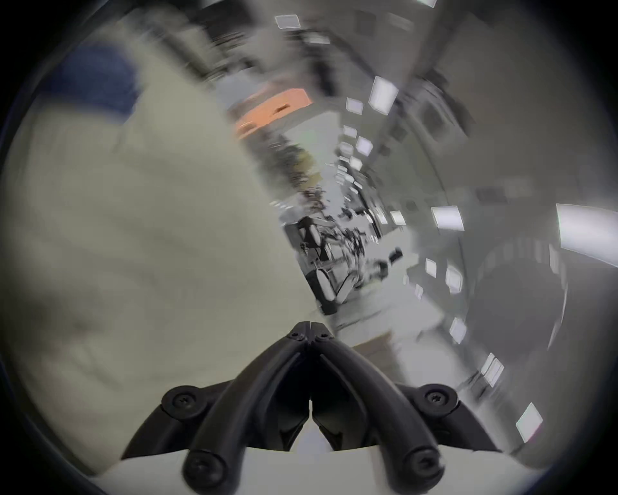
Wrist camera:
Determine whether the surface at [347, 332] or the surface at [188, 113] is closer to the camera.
The surface at [188, 113].
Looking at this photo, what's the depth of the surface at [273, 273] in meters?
0.67 m.
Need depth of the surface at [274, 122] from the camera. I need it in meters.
6.33 m.
